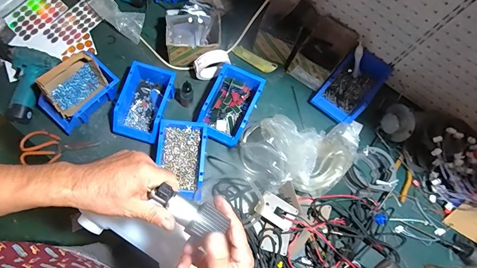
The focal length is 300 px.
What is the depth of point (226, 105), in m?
0.736
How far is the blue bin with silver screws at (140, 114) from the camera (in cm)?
76.9
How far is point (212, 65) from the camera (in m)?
0.771
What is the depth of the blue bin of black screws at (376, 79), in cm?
77.5
